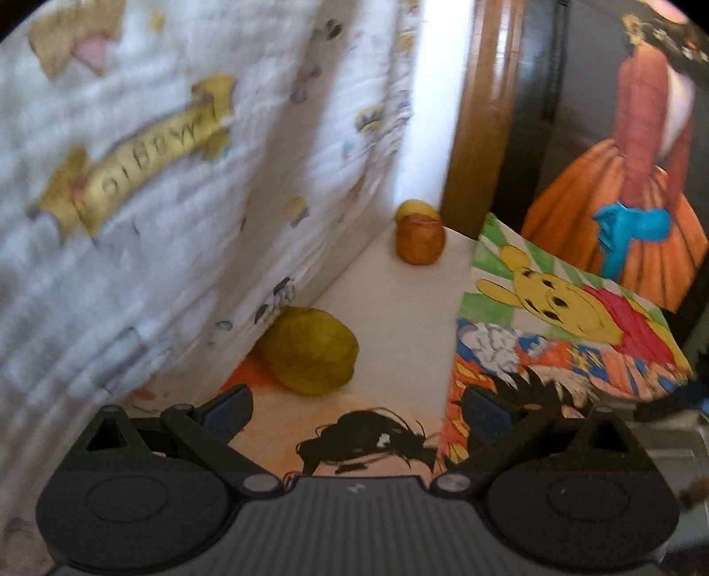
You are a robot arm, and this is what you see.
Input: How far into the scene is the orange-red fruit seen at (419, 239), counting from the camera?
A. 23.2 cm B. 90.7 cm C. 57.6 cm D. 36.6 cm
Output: D
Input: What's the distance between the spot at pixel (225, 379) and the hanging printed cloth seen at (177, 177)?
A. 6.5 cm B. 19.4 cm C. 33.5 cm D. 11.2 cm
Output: D
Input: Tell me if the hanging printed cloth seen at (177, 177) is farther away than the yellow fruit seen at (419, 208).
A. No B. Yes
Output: A
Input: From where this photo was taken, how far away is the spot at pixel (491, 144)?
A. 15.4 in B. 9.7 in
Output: A
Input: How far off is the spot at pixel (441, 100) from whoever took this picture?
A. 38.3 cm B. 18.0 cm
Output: A
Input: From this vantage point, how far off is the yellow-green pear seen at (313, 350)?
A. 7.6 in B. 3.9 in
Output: A
